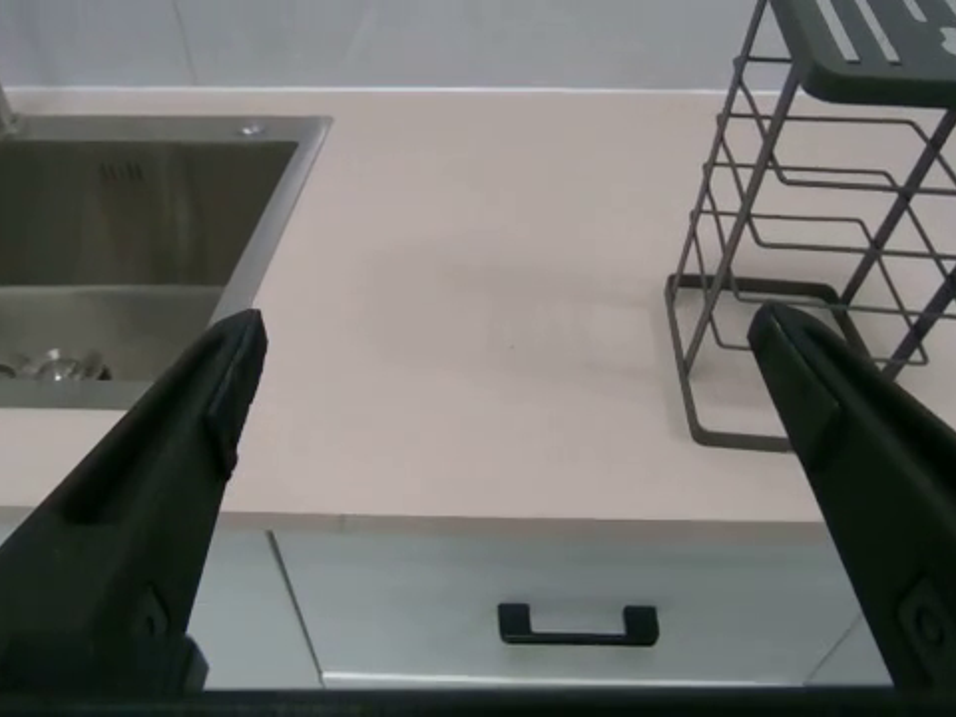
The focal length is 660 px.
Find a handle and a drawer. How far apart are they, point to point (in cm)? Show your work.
Handle: at (638, 636), depth ≈ 41.0 cm
Drawer: at (399, 594), depth ≈ 39.9 cm
Difference in the image plane ≈ 15.2 cm
Depth difference = 41.0 - 39.9 = 1.1 cm
Total distance = √(difference in the image plane² + depth difference²) = √(15.2² + 1.1²) = 15.2 cm
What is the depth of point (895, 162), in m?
0.611
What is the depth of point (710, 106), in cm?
71.3
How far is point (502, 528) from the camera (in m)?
0.328
